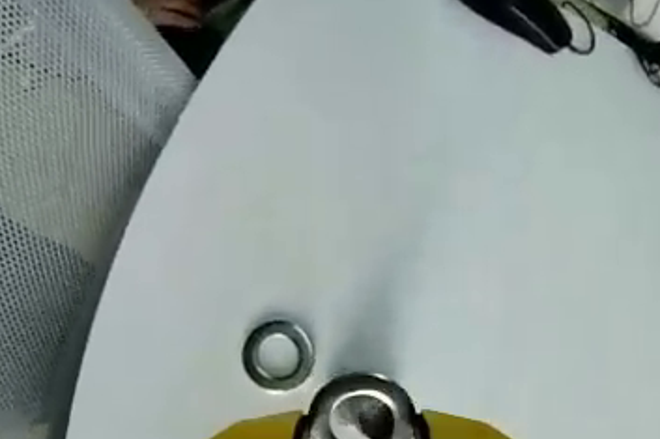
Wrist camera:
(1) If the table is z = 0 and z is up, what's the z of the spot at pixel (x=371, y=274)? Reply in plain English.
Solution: Its height is 0 centimeters.
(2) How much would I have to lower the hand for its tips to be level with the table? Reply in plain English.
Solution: The drop is 7 centimeters.
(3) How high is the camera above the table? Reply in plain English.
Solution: It's 20 centimeters up.
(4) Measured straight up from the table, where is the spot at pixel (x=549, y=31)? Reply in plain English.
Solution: Its height is 2 centimeters.
